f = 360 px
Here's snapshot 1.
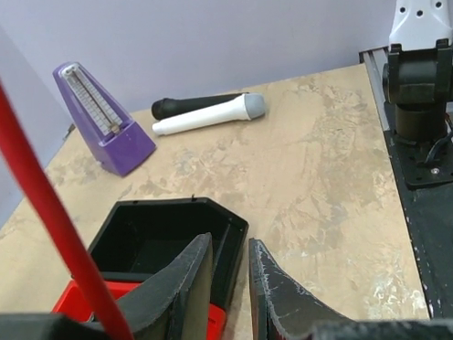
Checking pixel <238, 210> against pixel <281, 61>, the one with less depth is pixel <238, 210>.
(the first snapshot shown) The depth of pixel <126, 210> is 486 millimetres.
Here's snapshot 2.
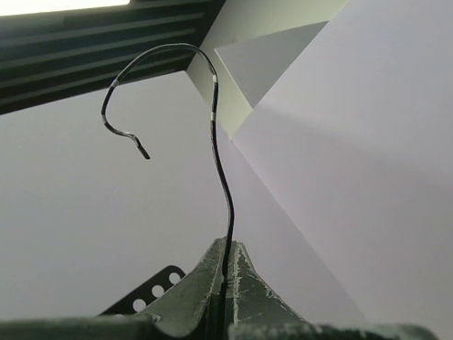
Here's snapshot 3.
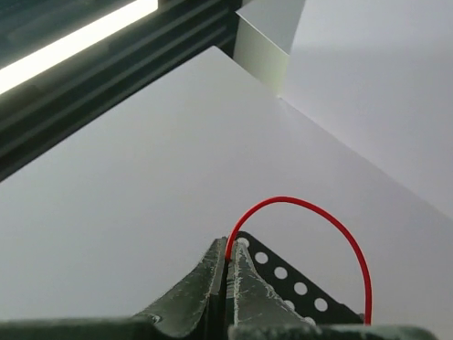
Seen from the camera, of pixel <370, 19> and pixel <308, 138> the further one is pixel <308, 138>.
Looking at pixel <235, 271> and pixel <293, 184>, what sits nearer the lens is pixel <235, 271>.
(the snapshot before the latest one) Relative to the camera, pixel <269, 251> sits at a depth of 1049 millimetres.
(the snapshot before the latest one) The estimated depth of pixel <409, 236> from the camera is 892 millimetres.
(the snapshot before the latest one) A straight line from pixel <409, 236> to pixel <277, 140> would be 458 millimetres long.
